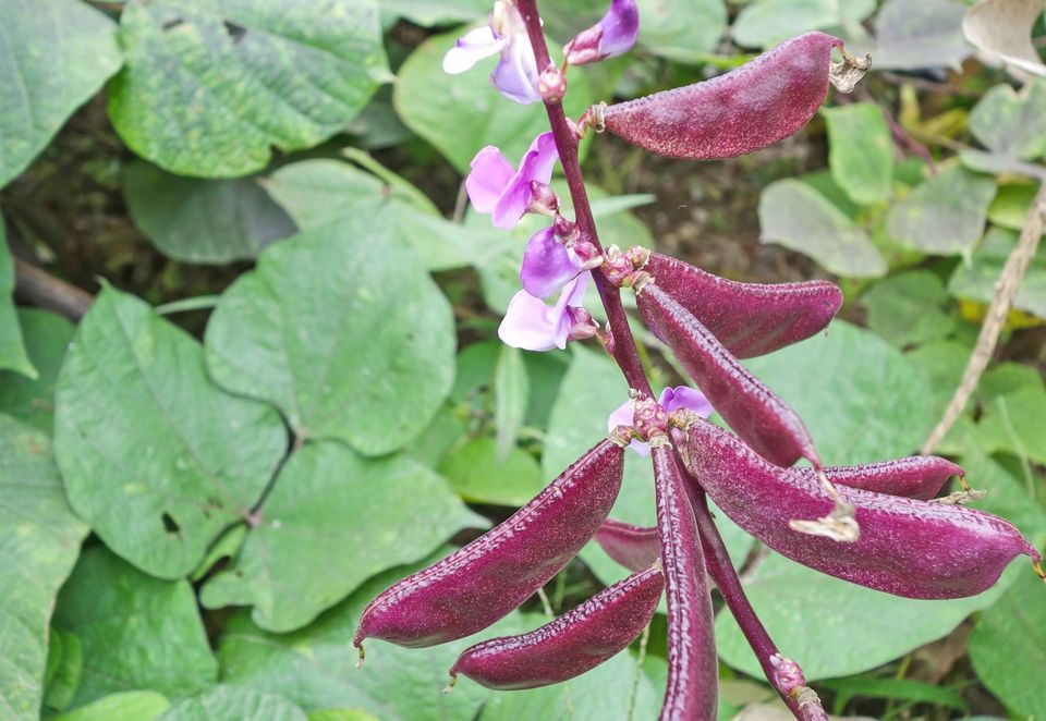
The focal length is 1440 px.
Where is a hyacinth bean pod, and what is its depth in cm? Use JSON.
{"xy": [885, 524], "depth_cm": 31.1}
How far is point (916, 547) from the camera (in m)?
0.31
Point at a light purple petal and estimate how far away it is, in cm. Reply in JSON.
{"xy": [547, 265], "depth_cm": 31.7}
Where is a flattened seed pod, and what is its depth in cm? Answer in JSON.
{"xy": [499, 560], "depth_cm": 32.4}
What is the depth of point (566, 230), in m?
0.32
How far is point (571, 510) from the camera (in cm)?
32.3
